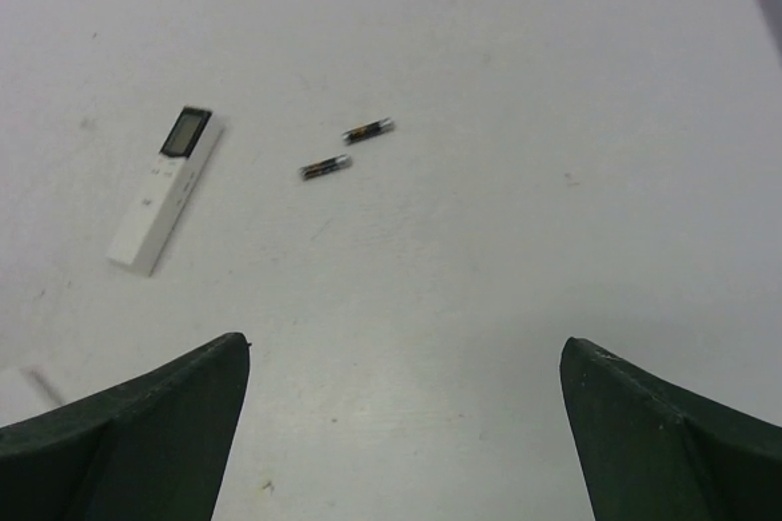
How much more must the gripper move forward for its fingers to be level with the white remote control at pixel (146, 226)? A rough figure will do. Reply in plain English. The white remote control at pixel (146, 226) is 22 cm ahead.
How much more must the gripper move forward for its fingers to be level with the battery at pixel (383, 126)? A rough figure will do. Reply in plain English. The battery at pixel (383, 126) is 30 cm ahead.
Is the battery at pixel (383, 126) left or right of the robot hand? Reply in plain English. Left.
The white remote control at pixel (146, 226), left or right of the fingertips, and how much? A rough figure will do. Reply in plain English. From here, 21 cm left.
